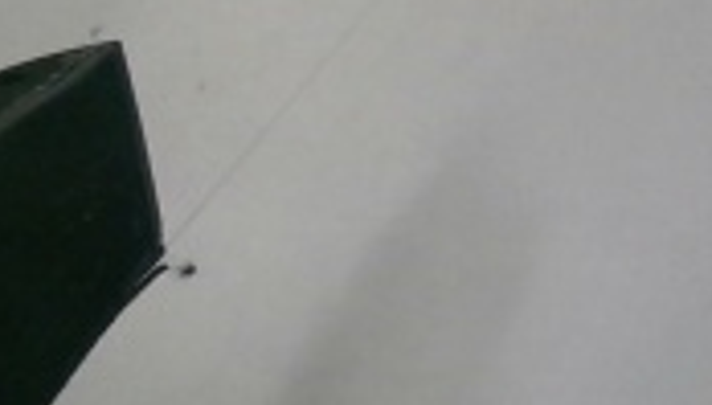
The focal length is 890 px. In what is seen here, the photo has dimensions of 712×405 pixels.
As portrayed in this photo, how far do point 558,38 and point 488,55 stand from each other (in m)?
0.02

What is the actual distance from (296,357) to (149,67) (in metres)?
0.07

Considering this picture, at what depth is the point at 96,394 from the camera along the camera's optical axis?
15.3 cm

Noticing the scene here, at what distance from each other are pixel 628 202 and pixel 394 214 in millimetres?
50

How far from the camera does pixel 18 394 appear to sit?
7.6 centimetres

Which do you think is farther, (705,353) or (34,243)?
(705,353)

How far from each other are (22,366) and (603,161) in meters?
0.14

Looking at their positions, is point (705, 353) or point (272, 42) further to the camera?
point (272, 42)

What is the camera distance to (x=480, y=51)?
0.646 ft

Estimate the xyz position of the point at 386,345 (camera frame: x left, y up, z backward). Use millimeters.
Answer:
(-6, -25, -161)

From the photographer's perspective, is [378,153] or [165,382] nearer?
[165,382]

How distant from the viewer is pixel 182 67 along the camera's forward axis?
0.19 metres

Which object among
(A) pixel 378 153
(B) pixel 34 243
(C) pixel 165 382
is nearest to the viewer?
(B) pixel 34 243

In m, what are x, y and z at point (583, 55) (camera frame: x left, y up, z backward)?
(-0.053, 0.034, -0.200)

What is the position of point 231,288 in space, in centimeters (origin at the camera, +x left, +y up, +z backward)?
(2.1, -1.5, -16.4)

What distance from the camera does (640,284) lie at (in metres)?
0.17

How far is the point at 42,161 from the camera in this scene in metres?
0.08

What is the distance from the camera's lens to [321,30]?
19.5 centimetres

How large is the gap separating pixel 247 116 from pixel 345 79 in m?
0.02

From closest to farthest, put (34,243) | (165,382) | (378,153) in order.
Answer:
1. (34,243)
2. (165,382)
3. (378,153)

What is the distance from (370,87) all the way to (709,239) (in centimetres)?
7.9

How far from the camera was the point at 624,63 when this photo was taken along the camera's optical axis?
20.0 cm

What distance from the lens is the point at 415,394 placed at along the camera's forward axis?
6.19 inches
